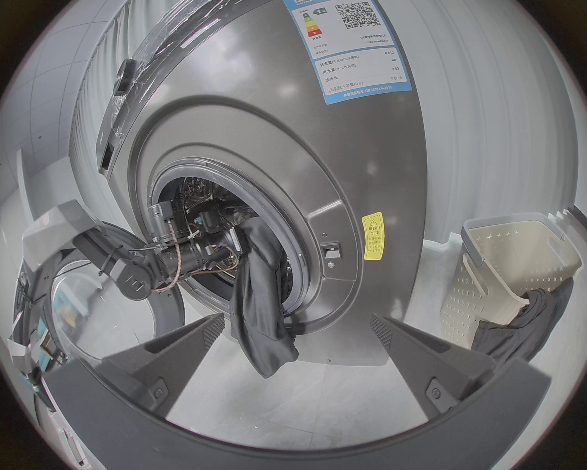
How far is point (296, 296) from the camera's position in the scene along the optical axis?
0.24m

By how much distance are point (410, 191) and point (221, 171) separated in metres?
0.19

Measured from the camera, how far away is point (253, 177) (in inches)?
6.18

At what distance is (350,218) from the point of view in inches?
5.73

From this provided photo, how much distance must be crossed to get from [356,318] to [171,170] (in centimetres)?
35.6

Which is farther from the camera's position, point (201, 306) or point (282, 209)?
point (201, 306)

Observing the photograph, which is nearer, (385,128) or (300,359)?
(385,128)

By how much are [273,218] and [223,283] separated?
0.991ft

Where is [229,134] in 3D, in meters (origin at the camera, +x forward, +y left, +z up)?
(0.133, 0.063, 0.098)

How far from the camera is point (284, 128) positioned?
11.6cm

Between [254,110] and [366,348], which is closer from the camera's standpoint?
[254,110]

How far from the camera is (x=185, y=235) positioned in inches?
8.62

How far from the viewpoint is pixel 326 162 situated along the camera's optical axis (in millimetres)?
124

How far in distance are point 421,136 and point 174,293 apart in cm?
52.0

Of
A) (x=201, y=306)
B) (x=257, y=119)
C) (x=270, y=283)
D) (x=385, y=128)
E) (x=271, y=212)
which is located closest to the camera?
(x=385, y=128)

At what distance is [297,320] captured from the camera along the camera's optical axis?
289 mm

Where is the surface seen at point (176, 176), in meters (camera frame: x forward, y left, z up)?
(0.177, 0.159, 0.078)

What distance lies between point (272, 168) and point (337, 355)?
45.6 centimetres

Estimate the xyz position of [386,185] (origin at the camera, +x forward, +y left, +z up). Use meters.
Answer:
(0.118, -0.077, 0.040)

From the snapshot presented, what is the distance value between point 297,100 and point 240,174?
9.2cm

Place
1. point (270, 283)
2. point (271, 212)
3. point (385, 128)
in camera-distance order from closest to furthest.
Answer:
point (385, 128) → point (271, 212) → point (270, 283)

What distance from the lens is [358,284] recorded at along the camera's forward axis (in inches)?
7.43

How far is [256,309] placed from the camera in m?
0.26
